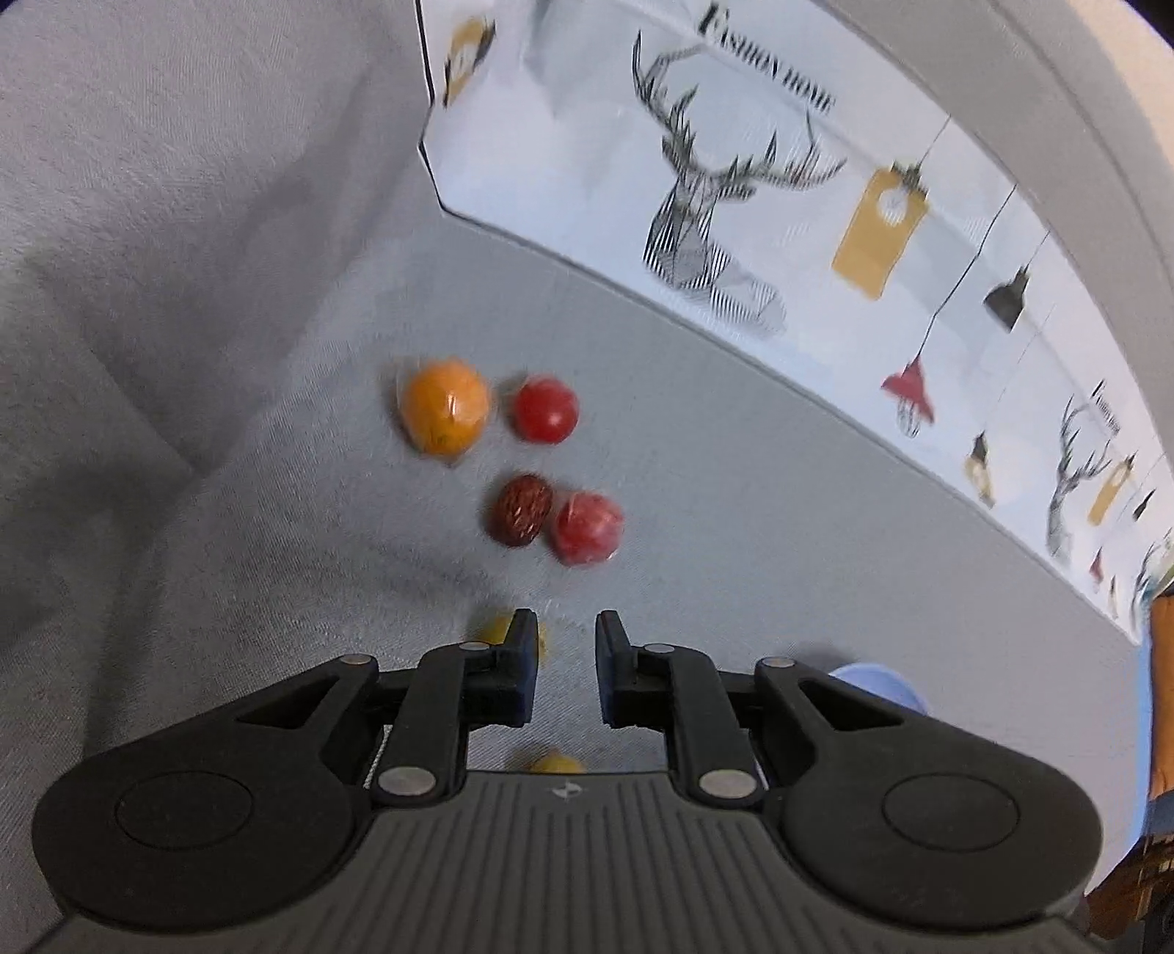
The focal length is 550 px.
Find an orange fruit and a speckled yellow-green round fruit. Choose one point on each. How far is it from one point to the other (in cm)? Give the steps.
Orange fruit: pixel (446, 402), depth: about 20.9 cm
Speckled yellow-green round fruit: pixel (556, 759), depth: about 19.9 cm
Gap across the image: about 14.8 cm
Depth gap = 20.9 - 19.9 = 1.0 cm
Distance = sqrt(gap across the image^2 + depth gap^2) = sqrt(14.8^2 + 1.0^2) = 14.8 cm
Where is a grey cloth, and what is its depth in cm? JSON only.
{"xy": [230, 243], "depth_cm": 13.1}
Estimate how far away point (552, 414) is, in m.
0.24
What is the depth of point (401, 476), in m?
0.22
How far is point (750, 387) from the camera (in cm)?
34.1
